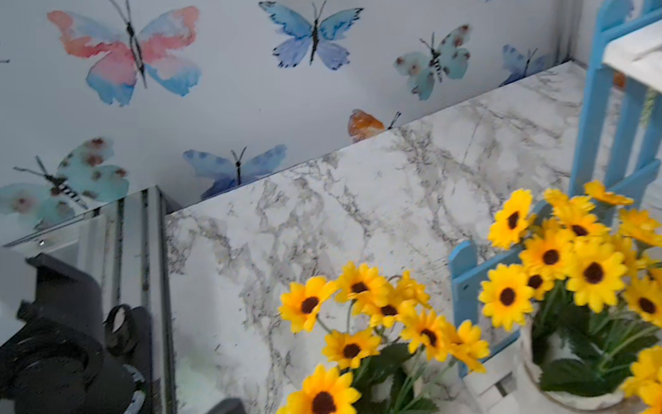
Straight-line distance, the spot at [129, 12] to the spot at [429, 239]? Answer in centimeters.
42.6 cm
Say whether the spot at [129, 12] is located less than 100 cm from the camera that shot this. Return a boolean.
true
does the spot at [429, 239] exceed 70 cm in distance from the camera
Return a boolean.
false
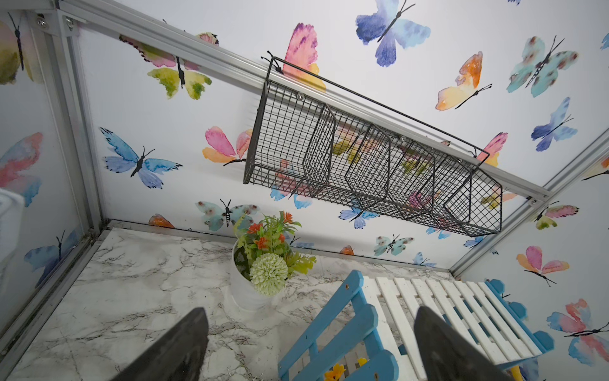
Straight-line distance, the spot at [144, 348] to the spot at [221, 107]? Answer in centimeters.
40.8 cm
Say whether the spot at [84, 47] is located less than 20 cm from the camera that shot this. Return a boolean.
false
does the spot at [449, 32] exceed 98 cm in distance from the camera
Return a boolean.
false
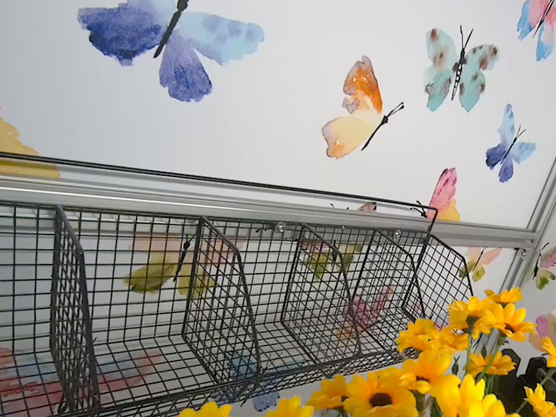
Straight-line distance, the spot at [66, 90] to the spot at [156, 237]? Answer in centimeters.
13.7 cm
Say whether the spot at [156, 237] is located less than 72 cm from the camera that shot this. Return a boolean.
true
does the spot at [542, 190] exceed 200 cm in distance from the camera
Return a boolean.
false
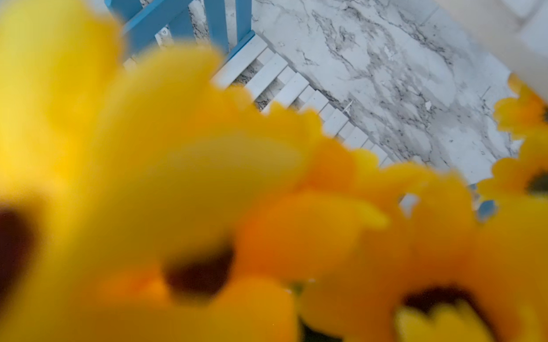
Straight-line distance, the spot at [474, 153] to the spot at [136, 39]? Answer in centimeters.
39.8 cm
Say whether the spot at [293, 49] is located less than 18 cm from the camera that shot this. Return a boolean.
false
does the spot at [136, 39] exceed 15 cm in distance from the camera
Return a boolean.
true
